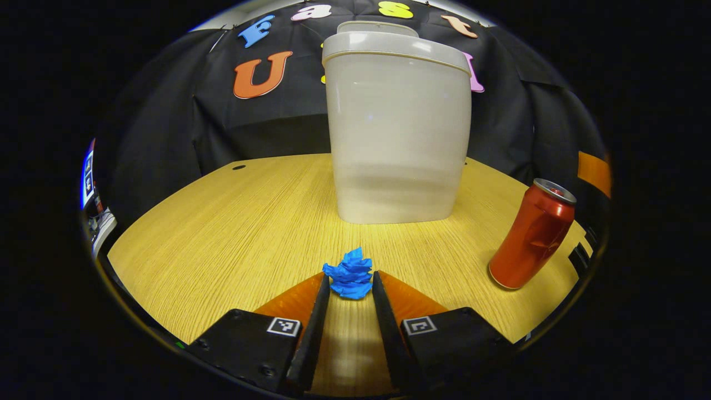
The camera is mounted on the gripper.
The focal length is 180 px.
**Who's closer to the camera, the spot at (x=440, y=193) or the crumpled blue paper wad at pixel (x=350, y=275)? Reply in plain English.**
Of the spot at (x=440, y=193) and the crumpled blue paper wad at pixel (x=350, y=275), the one in front from the camera's view is the crumpled blue paper wad at pixel (x=350, y=275).

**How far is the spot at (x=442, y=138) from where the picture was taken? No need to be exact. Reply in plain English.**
From the lens, the spot at (x=442, y=138) is about 17 cm away.

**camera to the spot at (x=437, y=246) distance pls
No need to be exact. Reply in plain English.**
The distance from the camera to the spot at (x=437, y=246) is 19 cm.

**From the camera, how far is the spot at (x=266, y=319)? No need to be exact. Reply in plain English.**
The distance between the lens and the spot at (x=266, y=319) is 6 cm.

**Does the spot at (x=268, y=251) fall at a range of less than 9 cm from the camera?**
no

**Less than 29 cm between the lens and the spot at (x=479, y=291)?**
yes

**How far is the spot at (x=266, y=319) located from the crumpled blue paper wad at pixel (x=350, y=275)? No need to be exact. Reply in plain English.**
The actual distance between the spot at (x=266, y=319) and the crumpled blue paper wad at pixel (x=350, y=275) is close to 9 cm.

